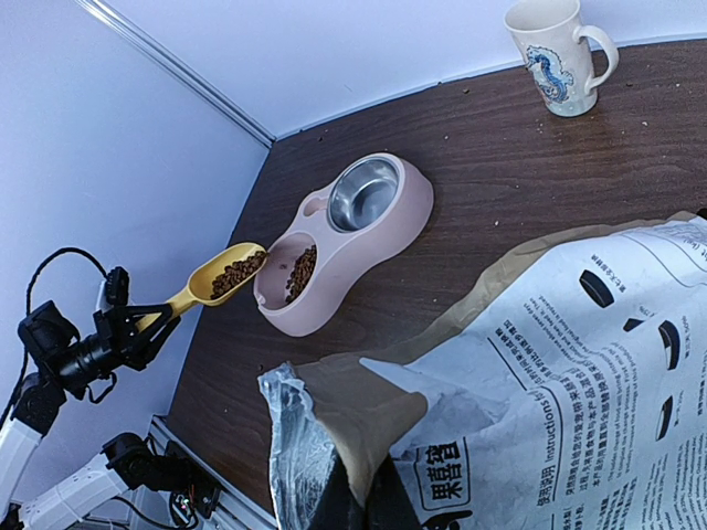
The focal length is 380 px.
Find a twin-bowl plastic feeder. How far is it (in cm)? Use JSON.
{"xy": [349, 215], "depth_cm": 53.1}
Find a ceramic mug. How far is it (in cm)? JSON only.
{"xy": [560, 43], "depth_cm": 30.5}
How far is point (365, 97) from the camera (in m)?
0.701
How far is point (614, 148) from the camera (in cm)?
34.4
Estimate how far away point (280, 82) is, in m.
0.726
